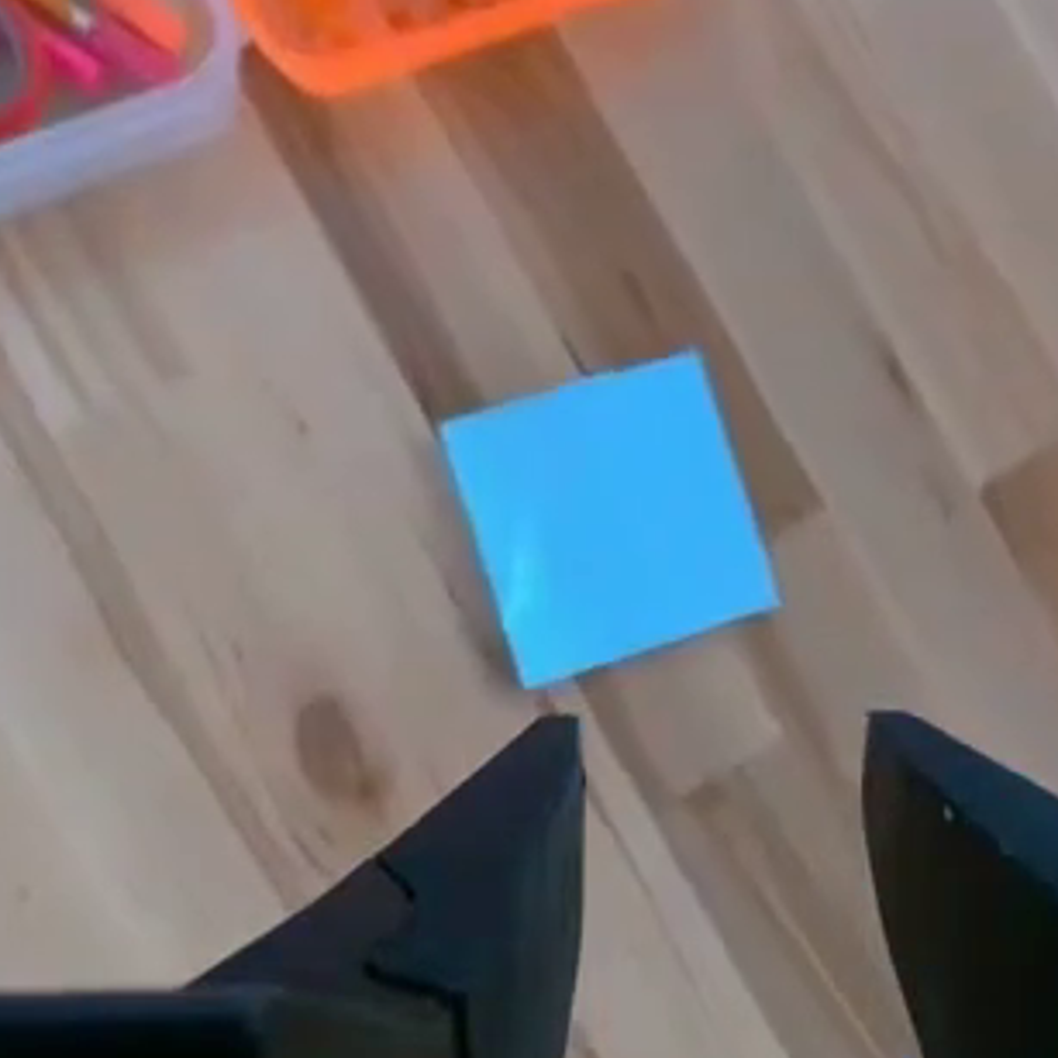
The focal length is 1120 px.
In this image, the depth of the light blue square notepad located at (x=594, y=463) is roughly 31 centimeters.
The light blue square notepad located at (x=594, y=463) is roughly 7 centimeters across.
